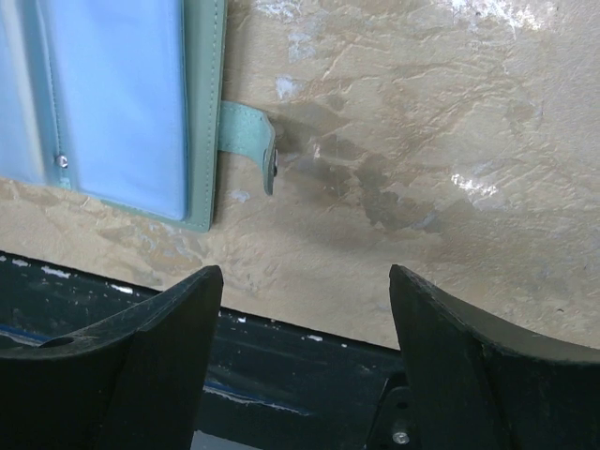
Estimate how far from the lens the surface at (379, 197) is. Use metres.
0.161 metres
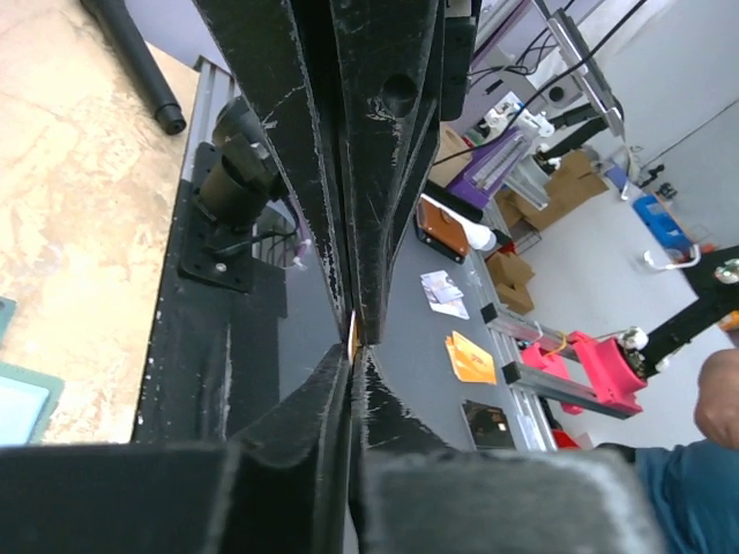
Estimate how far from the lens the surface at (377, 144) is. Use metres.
0.107 metres
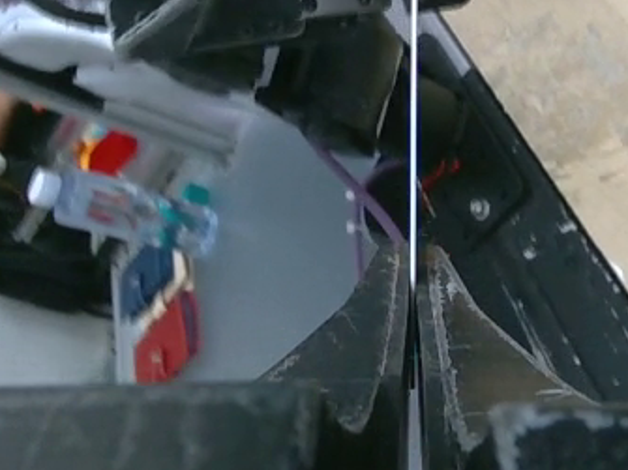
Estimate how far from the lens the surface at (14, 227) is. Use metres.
1.699 metres
